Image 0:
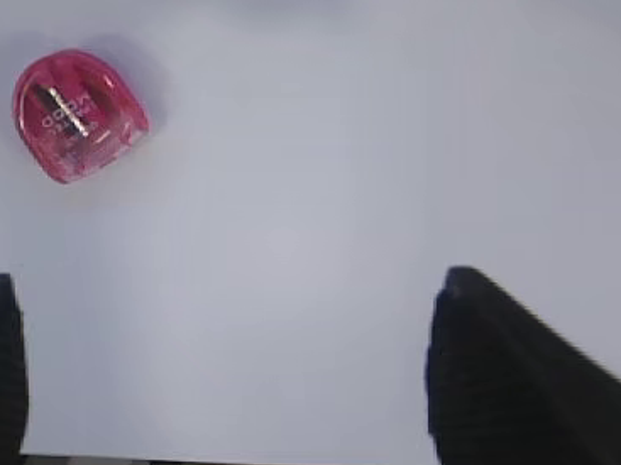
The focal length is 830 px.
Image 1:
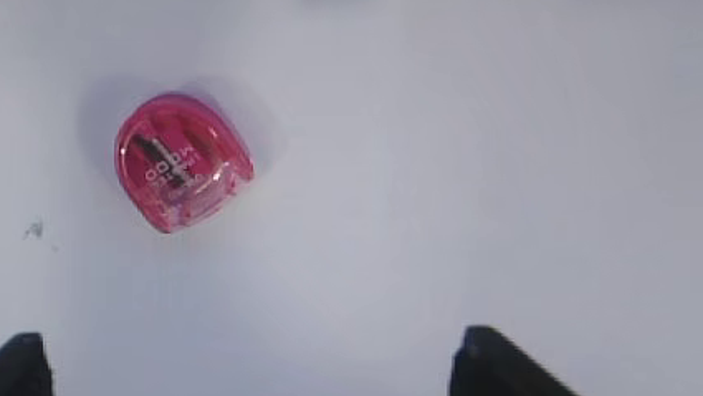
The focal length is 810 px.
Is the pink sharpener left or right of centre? left
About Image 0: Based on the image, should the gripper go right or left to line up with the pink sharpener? left
